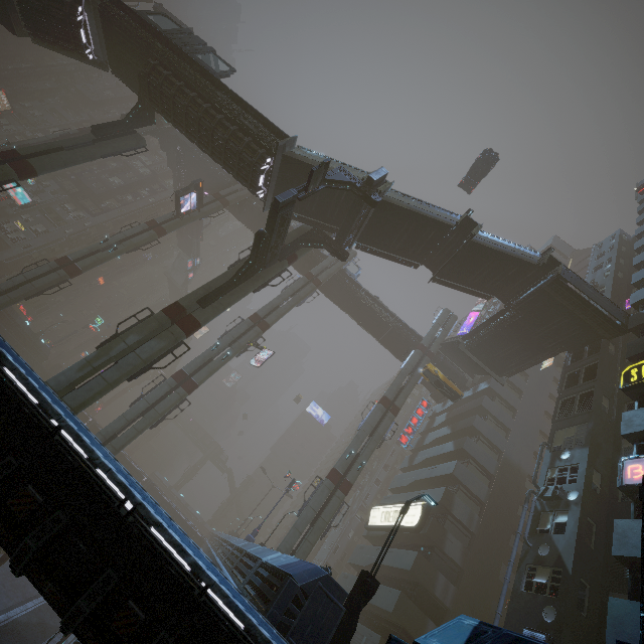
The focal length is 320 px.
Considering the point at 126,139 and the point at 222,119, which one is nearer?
the point at 222,119

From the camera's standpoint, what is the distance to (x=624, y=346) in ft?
81.7

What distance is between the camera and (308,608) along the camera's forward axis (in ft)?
32.6

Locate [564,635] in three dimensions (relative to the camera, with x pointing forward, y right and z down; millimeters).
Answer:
(13117, 9858, 12769)

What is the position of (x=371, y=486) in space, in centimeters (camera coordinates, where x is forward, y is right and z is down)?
(5400, 835, 2759)

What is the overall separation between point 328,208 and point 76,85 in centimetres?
8075

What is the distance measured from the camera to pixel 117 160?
63500mm

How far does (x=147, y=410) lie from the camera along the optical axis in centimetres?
2531

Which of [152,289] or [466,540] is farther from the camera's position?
[152,289]

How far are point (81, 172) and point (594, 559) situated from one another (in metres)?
79.5

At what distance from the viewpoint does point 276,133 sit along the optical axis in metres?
21.2

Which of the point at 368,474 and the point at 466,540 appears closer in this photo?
the point at 466,540

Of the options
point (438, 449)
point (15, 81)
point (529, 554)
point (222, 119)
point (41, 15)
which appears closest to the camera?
point (529, 554)

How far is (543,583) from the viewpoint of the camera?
15367 millimetres

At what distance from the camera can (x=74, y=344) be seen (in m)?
72.8

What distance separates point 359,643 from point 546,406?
3117 centimetres

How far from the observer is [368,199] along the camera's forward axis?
20609 mm

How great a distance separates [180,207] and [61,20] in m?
15.2

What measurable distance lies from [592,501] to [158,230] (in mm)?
40897

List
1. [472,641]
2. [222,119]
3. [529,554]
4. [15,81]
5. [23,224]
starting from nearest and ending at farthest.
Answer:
[472,641] < [529,554] < [222,119] < [23,224] < [15,81]

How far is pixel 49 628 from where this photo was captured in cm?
2764

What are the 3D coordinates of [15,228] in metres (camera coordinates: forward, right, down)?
(49.94, -47.52, -14.44)

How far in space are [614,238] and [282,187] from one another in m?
38.8
